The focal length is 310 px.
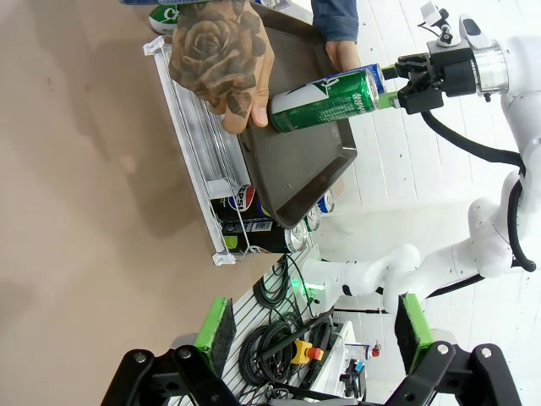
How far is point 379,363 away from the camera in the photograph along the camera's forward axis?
222.9 centimetres

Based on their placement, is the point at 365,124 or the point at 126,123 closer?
the point at 126,123

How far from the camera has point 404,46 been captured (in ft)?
5.168

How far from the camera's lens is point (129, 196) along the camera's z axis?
1.250 feet

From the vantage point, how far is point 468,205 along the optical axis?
167.0 centimetres

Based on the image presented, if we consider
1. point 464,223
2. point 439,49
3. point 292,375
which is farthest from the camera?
point 464,223

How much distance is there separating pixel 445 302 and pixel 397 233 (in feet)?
2.006

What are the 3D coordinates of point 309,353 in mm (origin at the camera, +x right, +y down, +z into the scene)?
(129, 480, 914)

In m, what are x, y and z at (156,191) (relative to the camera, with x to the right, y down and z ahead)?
(-0.162, -0.021, 0.418)

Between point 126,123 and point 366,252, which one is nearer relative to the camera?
point 126,123

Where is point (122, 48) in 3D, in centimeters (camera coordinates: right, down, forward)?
(-21.5, -23.0, 37.0)

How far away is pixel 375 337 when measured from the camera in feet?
7.120

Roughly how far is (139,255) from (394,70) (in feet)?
1.598

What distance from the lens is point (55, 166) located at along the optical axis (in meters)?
0.292

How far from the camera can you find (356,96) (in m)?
0.335

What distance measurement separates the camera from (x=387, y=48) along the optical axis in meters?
1.631

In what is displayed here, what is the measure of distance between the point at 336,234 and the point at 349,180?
1.376ft

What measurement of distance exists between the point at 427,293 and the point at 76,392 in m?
0.841

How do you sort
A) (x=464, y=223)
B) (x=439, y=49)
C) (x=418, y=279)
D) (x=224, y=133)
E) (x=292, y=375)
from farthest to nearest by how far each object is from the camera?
(x=464, y=223), (x=292, y=375), (x=418, y=279), (x=224, y=133), (x=439, y=49)

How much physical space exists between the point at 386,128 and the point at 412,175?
34.3cm

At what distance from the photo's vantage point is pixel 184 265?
17.75 inches

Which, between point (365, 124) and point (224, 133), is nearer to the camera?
point (224, 133)

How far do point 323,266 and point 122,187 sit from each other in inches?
30.53
